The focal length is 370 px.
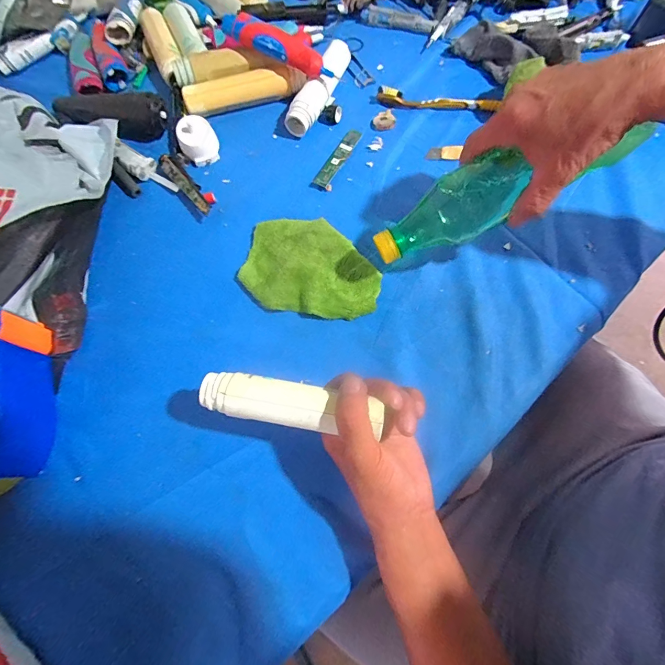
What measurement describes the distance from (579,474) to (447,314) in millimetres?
199

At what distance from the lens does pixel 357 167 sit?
1.432 ft

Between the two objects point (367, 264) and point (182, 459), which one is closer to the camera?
point (182, 459)

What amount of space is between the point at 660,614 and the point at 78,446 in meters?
0.467

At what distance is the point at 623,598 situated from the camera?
26.8cm

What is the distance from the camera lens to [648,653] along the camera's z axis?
240 mm

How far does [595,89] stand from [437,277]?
18.3cm

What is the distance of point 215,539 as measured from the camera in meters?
0.311

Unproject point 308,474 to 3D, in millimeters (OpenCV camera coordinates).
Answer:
(-21, 122, 320)

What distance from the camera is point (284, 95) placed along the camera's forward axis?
0.474 meters

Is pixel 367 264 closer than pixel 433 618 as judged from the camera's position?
No

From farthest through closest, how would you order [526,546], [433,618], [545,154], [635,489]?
[526,546]
[635,489]
[545,154]
[433,618]

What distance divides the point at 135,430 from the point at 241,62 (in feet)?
1.456

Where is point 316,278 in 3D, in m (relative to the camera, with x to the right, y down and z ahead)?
(-0.017, -0.054, 0.375)

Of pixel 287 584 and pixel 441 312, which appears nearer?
pixel 287 584

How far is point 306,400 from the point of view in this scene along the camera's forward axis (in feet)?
0.922

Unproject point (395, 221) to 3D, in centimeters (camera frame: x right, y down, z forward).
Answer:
(6.9, -12.3, 41.0)

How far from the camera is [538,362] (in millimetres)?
346

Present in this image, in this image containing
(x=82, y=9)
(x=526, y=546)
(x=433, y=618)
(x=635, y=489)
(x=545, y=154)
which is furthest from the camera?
(x=82, y=9)

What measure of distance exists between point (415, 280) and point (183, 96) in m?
0.366

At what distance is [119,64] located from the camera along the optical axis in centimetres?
49.4

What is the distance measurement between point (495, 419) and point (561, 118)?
0.240 meters

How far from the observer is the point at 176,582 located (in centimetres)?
30.2
